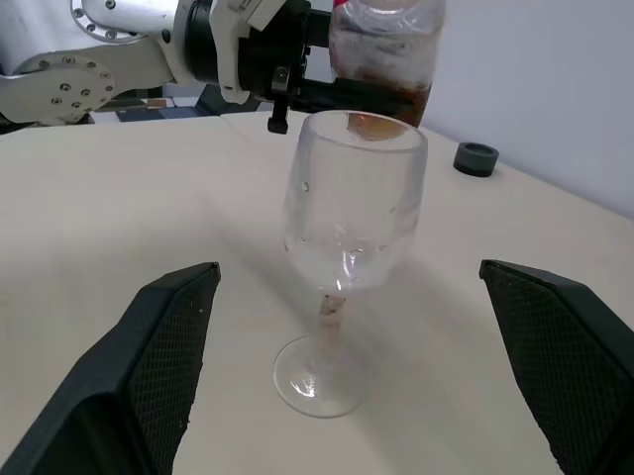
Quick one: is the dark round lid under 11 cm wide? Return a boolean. true
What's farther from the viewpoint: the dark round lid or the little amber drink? the dark round lid
